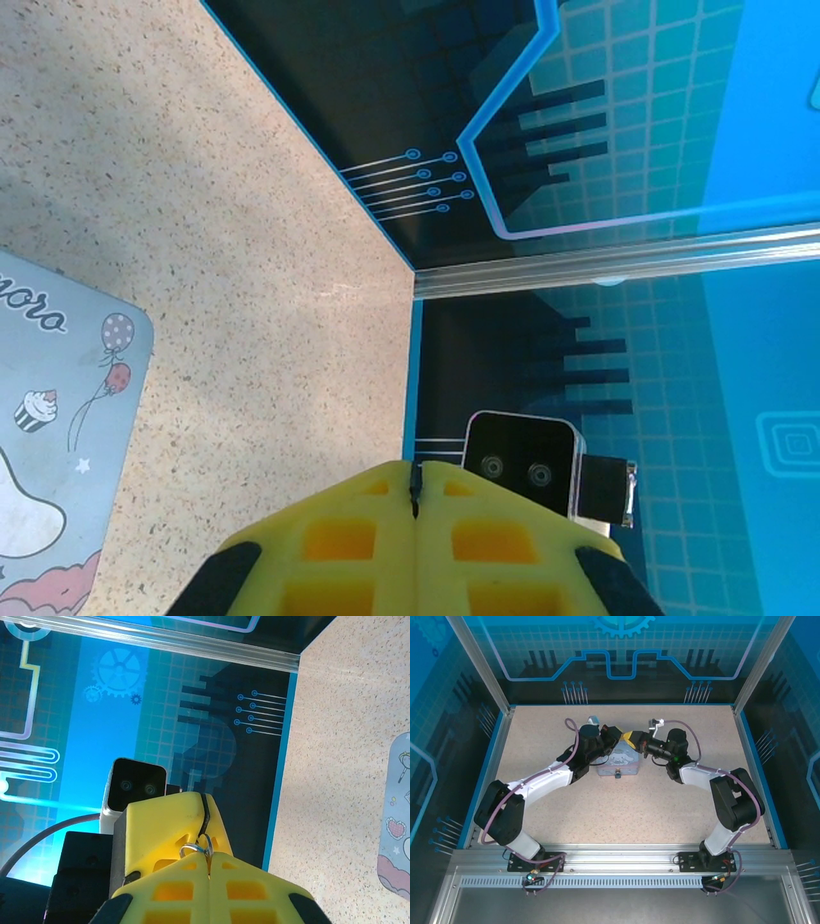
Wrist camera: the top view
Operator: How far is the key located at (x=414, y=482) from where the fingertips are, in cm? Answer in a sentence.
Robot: The key located at (x=414, y=482) lies roughly 1.4 centimeters from the fingertips.
